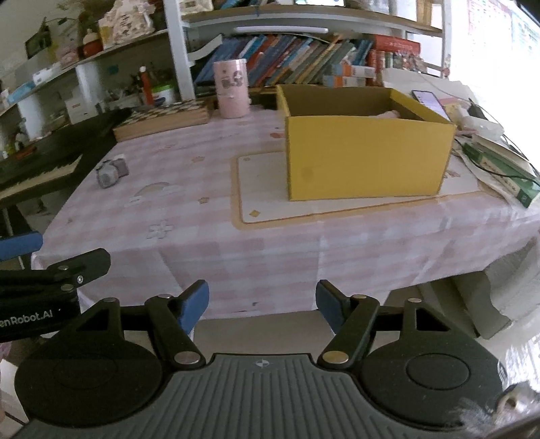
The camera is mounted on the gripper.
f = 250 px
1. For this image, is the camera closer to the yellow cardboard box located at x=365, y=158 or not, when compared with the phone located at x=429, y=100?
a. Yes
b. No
a
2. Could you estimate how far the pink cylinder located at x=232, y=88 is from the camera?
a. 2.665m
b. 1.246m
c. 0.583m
c
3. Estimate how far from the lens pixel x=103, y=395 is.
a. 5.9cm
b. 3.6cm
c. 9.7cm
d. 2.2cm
b
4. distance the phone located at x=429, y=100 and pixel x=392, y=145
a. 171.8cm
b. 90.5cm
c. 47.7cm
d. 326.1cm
c
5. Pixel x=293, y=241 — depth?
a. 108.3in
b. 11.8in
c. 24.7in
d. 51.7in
b
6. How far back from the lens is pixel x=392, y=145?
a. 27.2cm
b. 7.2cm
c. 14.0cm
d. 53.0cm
a
